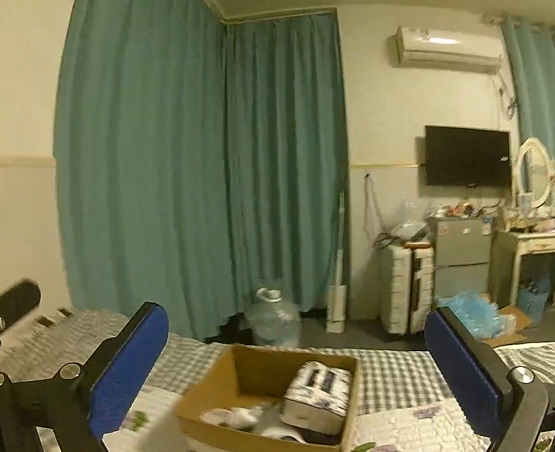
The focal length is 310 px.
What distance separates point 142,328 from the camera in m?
0.090

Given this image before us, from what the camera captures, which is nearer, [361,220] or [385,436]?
[385,436]

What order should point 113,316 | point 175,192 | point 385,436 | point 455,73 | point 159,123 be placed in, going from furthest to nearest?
point 455,73 → point 175,192 → point 159,123 → point 113,316 → point 385,436

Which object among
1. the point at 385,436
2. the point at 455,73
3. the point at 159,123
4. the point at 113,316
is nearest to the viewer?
the point at 385,436

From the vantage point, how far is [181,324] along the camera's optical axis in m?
1.601

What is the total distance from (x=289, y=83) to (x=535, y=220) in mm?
2086

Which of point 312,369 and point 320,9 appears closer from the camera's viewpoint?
point 312,369

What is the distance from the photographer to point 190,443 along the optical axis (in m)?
0.336

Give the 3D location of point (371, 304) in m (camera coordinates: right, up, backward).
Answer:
(0.695, -0.586, -2.194)

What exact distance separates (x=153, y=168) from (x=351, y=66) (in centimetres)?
160.1

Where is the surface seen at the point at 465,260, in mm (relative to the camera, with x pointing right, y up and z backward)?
(1160, -224, -1670)

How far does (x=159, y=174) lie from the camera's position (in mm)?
1455

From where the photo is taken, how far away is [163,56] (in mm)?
1395

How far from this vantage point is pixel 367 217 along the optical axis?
2150 mm

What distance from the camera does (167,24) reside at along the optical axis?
1383 millimetres

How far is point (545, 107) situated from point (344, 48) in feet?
5.588

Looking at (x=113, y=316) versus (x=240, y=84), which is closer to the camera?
(x=113, y=316)

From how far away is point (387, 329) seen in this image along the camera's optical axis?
186.2cm

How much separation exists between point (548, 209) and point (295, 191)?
6.533 feet

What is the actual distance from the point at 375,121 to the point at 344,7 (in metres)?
1.021

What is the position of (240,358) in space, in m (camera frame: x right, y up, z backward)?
(-0.065, -0.227, -0.497)

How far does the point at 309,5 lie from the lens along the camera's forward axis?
2.026 metres

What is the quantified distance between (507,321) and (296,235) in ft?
5.147
